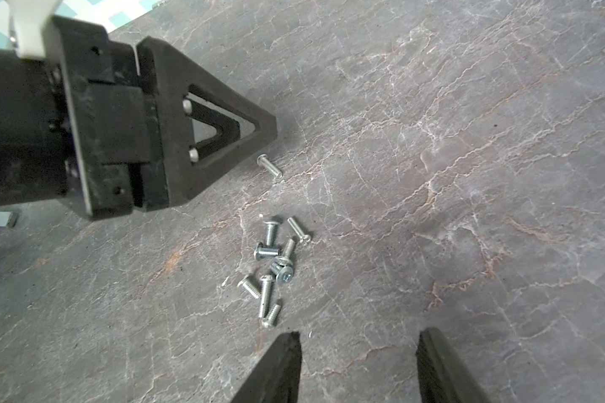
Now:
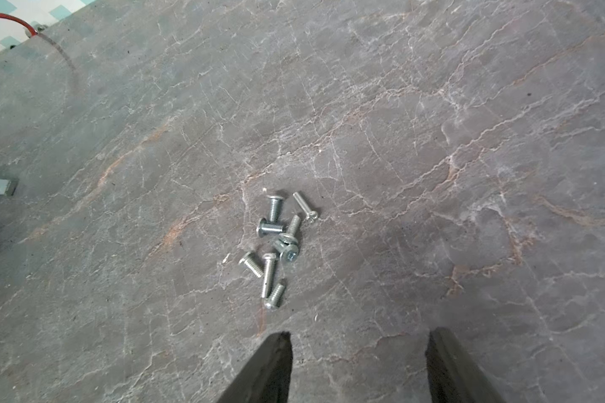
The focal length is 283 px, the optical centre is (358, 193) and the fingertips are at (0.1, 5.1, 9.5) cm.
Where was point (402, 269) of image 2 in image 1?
[388, 286]
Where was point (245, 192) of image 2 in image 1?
[242, 219]
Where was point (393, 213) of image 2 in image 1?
[379, 235]
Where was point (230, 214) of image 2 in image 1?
[229, 239]
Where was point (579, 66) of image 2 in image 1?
[537, 100]
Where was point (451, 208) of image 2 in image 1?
[430, 228]
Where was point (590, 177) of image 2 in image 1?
[548, 198]
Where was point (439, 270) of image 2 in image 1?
[421, 286]
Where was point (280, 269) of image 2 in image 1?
[276, 290]
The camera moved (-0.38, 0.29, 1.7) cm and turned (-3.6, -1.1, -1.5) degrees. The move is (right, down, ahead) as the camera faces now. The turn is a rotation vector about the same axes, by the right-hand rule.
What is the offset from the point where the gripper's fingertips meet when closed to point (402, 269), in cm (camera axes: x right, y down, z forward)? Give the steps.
In image 1: (388, 286)
Lens distortion: small
Without the rotation = (388, 286) rotated by (3.6, 1.1, 1.5) degrees = (391, 268)
Shift in x = 391 - 402 = -11 px
Pixels from centre = 391 - 358 = 33 px
Depth = (focal length * move right - pixels from centre * move ahead) / shift = (283 * (-0.38) - 33 * 1.7) / (-11) = (-107.54 - 56.1) / (-11) = -163.64 / (-11) = 14.9 cm
Right of the camera ≈ 2.3 cm
Down from the camera ≈ 3.8 cm
Offset = (right, down, depth) - fingertips = (2.3, 3.8, 14.9) - (0.1, 5.1, 9.5) = (2.2, -1.3, 5.4) cm
Would closing now pinch that exact spot? no
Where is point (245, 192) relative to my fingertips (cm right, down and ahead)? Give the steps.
In image 1: (242, 219)
Lens distortion: small
Without the rotation = (242, 219) rotated by (3.6, 1.1, 1.5) degrees = (248, 198)
Shift in y = 198 - 192 = 6 px, too small to triangulate
Depth ≈ 19.7 cm
Right of the camera = (x - centre x) * depth / focal length = (245 - 358) * 19.7 / 283 = -7.9 cm
Down from the camera = (y - centre y) * depth / focal length = (192 - 193) * 19.7 / 283 = -0.1 cm
Offset = (right, down, depth) - fingertips = (-7.9, -0.1, 19.7) - (0.1, 5.1, 9.5) = (-8.0, -5.2, 10.2) cm
Would closing now pinch that exact spot? no
